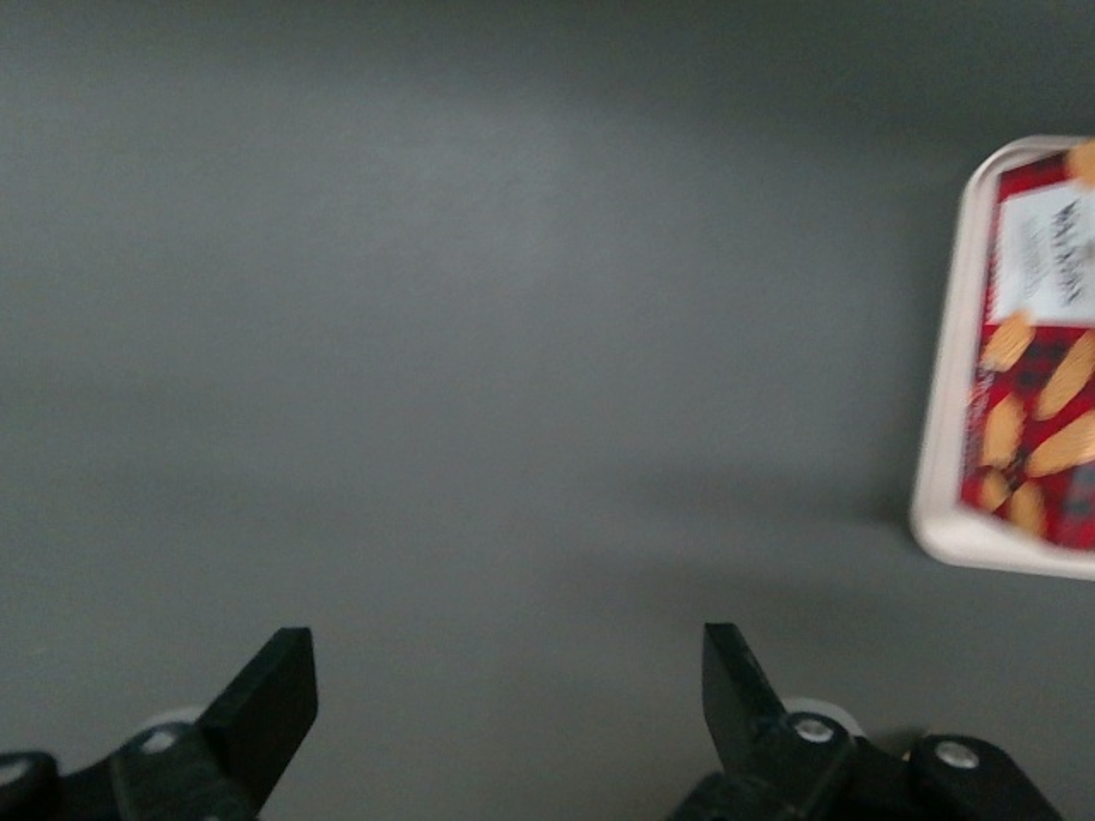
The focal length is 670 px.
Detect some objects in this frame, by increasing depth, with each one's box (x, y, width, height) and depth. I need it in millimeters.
1. red almond snack package: [912, 139, 183, 439]; 415 mm
2. white plastic tray: [910, 137, 185, 441]; 441 mm

